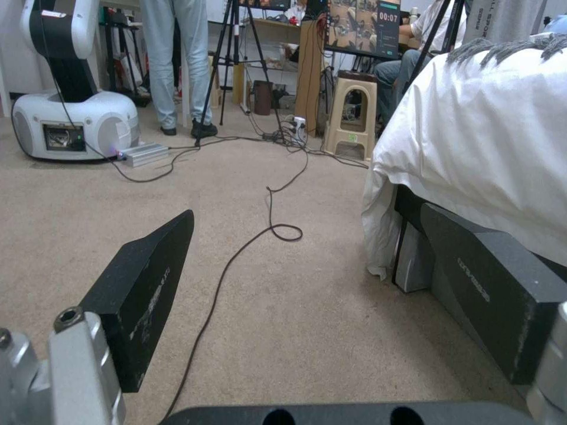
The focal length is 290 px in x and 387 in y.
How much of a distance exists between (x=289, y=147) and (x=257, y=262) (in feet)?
4.202

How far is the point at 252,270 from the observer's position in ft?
3.050

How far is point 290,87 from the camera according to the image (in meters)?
3.617

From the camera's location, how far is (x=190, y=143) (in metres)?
1.961

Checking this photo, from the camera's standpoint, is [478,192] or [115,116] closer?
[478,192]

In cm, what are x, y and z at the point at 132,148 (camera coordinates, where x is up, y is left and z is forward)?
(27.2, 85.2, 159.0)

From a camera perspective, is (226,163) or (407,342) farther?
(226,163)

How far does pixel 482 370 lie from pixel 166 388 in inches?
29.08

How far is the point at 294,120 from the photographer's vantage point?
2.233m

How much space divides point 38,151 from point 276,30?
2.265m

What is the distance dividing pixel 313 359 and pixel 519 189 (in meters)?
0.480

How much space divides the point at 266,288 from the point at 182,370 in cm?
31.1

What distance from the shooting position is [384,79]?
241.4 cm

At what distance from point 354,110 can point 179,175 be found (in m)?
1.352

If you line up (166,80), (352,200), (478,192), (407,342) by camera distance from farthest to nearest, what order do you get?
(166,80)
(352,200)
(407,342)
(478,192)

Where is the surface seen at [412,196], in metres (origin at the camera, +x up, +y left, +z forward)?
(0.036, -0.359, 0.803)

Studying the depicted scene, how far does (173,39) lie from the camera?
6.635 ft

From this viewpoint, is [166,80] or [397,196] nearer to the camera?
[397,196]

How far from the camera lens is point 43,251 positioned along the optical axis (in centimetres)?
89.2

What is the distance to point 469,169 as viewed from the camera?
56.1 cm

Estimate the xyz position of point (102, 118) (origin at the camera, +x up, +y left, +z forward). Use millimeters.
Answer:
(365, 939, 1463)

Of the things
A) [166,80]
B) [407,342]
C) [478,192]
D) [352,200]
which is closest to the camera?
[478,192]

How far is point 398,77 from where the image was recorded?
2272 millimetres
